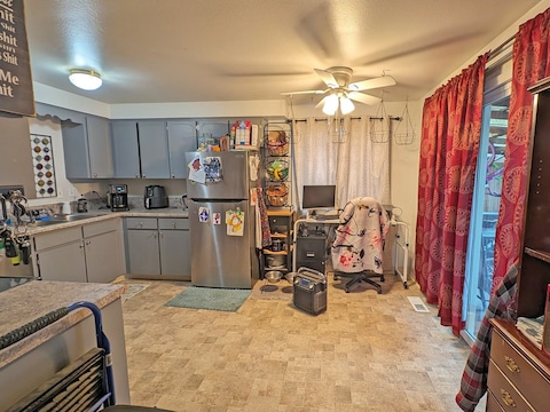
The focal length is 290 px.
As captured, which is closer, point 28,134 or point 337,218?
point 28,134

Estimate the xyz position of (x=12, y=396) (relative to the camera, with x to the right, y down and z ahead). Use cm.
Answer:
(-81, 59, 98)

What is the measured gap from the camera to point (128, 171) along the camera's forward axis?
4262mm

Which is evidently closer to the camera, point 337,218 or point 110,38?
point 110,38

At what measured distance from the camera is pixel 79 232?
3.43 m

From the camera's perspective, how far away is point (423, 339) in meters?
2.41

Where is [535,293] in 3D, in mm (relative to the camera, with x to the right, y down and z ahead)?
(1101, 369, 1150)

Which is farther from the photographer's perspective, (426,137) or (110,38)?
(426,137)

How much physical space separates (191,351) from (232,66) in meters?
2.42

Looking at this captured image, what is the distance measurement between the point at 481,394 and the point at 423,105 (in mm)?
3033

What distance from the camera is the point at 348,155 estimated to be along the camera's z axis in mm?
3906

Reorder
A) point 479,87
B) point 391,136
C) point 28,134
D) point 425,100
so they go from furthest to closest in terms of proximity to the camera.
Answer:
1. point 391,136
2. point 425,100
3. point 479,87
4. point 28,134

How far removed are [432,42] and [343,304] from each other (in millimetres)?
2505

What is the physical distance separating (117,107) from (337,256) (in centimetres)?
357

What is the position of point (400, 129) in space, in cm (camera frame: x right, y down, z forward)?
(168, -102, 378)

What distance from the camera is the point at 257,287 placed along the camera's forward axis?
365 cm

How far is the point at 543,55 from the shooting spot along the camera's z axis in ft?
4.41

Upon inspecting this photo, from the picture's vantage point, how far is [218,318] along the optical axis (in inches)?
115

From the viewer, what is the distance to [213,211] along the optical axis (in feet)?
11.7

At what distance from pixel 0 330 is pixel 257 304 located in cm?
237

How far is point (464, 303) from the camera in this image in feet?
7.89

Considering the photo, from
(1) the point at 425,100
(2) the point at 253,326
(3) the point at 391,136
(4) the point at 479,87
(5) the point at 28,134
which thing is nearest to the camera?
(5) the point at 28,134

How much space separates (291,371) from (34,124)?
3.95 m
